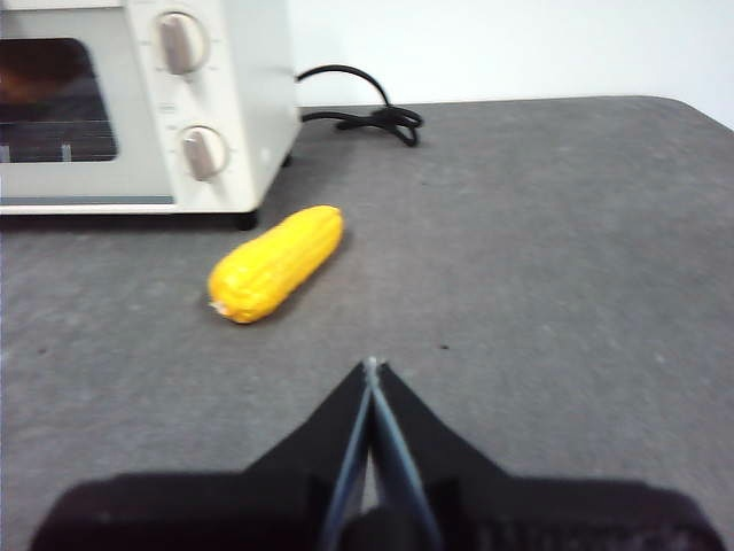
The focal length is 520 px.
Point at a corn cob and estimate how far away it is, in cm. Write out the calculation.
Position in the image: (275, 262)
Opposite edges: (257, 237), (299, 285)
Size in pixels = √((299 − 257)² + (285 − 237)²) = 64 px
Real size ≈ 4.3 cm
Distance = focal length × real size ÷ size in pixels = 520 × 4.3 ÷ 64 = 34.9 cm
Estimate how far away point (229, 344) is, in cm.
32.1
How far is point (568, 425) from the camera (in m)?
0.263
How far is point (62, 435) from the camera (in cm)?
26.7
